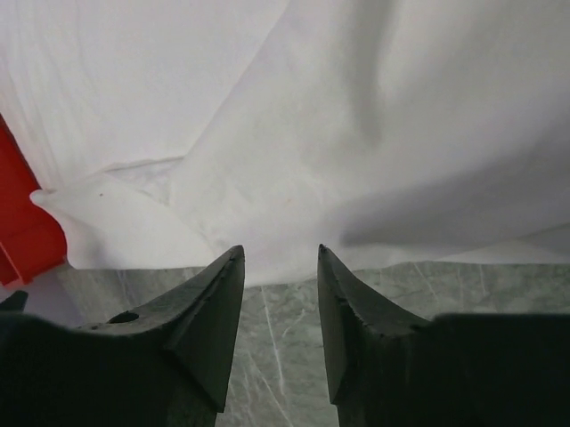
(1) Compare the point at (419, 49) with the point at (306, 310): which one is closer to the camera?
Solution: Pretty sure it's the point at (419, 49).
(2) If you measured straight from the point at (358, 24) to the point at (284, 203) with a ruler, what would you get (metres)?
Solution: My estimate is 0.105 meters.
(3) depth of the point at (284, 203)
(in metres)
Solution: About 0.212 meters.
(4) Depth estimate for the point at (91, 100), please. (in metres)
Solution: Around 0.316 meters.
(5) I'm trying to tell which is farther from the camera, the point at (358, 24) or the point at (180, 28).
Solution: Farther: the point at (180, 28)
(6) What is the distance between the point at (291, 313) and the point at (180, 28), measured point to point (metres)?
Solution: Around 0.201 meters.
(7) How far do you reckon the point at (306, 310) is from the point at (91, 100) (metres)?
Solution: Estimated: 0.267 meters.
